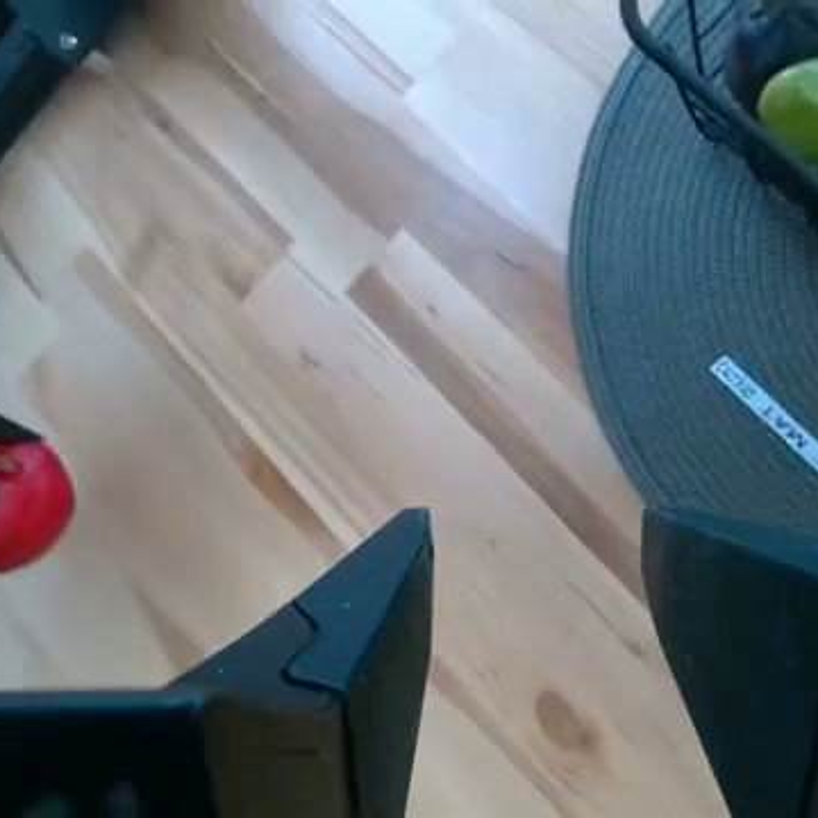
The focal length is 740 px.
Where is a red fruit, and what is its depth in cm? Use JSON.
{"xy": [32, 514], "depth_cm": 31.4}
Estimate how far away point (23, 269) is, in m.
0.420
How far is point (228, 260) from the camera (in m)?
0.387
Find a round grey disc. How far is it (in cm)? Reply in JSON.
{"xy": [710, 280], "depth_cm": 32.5}
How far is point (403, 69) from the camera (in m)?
0.367
